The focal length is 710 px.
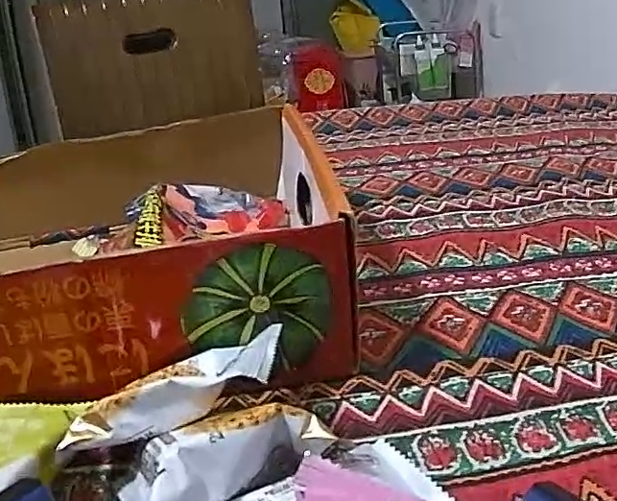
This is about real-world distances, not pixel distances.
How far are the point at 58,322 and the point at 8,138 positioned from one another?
349.6cm

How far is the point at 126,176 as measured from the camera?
47.0 cm

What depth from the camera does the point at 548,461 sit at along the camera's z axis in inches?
9.06

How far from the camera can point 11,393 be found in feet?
0.892

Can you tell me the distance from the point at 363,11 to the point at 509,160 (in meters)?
2.315

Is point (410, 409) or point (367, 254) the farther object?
point (367, 254)

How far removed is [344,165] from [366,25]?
7.203ft

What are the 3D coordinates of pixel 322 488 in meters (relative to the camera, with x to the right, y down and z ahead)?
(0.004, 0.063, 0.182)

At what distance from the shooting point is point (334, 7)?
9.695ft

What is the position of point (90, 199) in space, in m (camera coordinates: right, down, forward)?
(-0.148, -0.037, 0.473)

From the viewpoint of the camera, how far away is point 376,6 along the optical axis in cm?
261.7

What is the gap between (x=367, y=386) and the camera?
0.284 metres

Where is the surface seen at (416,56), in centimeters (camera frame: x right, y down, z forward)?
(30.6, -55.2, 195.9)

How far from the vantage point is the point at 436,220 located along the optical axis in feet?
1.448

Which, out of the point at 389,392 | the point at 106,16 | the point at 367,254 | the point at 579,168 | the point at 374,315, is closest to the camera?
the point at 389,392

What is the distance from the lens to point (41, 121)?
3.891 m

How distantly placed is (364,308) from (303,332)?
0.074 metres

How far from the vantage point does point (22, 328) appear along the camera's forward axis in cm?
26.0

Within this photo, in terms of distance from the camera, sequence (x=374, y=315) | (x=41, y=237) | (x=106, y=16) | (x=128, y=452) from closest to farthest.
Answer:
(x=128, y=452) → (x=374, y=315) → (x=41, y=237) → (x=106, y=16)

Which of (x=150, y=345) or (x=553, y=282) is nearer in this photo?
(x=150, y=345)

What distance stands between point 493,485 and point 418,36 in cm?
190.9

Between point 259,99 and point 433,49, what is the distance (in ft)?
2.783
